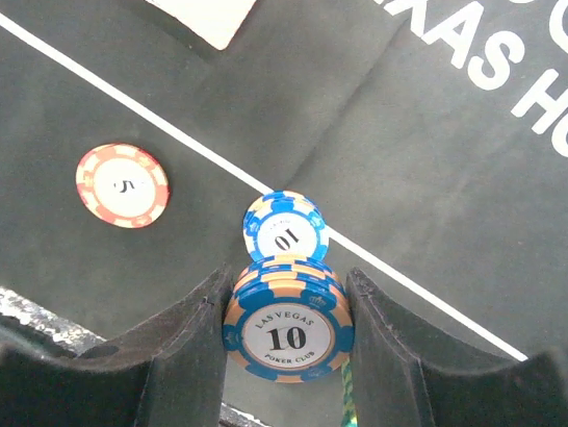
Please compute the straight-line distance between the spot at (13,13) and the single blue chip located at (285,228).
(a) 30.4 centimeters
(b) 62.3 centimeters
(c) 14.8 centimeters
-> c
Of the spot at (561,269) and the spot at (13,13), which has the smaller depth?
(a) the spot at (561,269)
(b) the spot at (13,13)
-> b
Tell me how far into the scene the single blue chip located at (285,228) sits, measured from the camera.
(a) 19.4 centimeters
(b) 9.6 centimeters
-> a
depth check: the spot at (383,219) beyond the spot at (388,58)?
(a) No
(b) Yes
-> b
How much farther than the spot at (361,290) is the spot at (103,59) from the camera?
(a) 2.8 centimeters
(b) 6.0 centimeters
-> b
